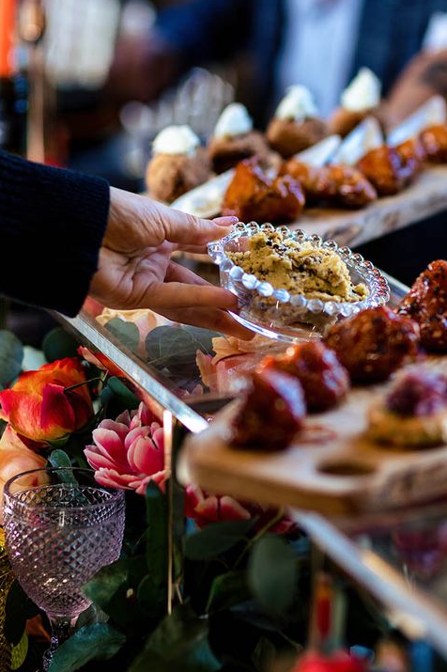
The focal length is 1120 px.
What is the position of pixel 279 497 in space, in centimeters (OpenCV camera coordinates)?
(3, 8, 57)

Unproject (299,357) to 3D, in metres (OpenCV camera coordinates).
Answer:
(0.05, 0.01, 0.67)

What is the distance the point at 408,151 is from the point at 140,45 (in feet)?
7.96

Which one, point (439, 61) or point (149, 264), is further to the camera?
point (439, 61)

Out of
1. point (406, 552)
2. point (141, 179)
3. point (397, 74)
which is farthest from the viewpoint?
point (397, 74)

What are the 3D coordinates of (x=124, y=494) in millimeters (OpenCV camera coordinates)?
(-77, 124, 869)

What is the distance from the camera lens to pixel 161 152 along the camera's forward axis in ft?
4.14

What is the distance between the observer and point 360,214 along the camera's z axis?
119cm

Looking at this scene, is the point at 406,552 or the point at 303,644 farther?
the point at 303,644

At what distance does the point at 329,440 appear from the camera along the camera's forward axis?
627 mm

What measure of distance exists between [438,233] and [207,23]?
5.58ft

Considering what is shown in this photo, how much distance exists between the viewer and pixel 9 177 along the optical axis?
77cm

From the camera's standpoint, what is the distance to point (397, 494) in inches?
23.0

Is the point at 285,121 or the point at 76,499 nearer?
the point at 76,499

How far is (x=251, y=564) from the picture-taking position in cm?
65

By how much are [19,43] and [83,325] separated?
172cm

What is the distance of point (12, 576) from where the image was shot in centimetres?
90

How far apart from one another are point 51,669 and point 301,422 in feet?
1.10

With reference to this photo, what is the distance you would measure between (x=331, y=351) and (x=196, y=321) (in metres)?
0.21

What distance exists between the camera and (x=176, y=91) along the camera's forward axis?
355 centimetres

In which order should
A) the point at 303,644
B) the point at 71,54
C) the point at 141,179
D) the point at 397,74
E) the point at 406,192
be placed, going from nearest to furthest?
the point at 303,644 < the point at 406,192 < the point at 141,179 < the point at 397,74 < the point at 71,54

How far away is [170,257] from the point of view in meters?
0.98

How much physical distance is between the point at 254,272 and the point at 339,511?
368mm
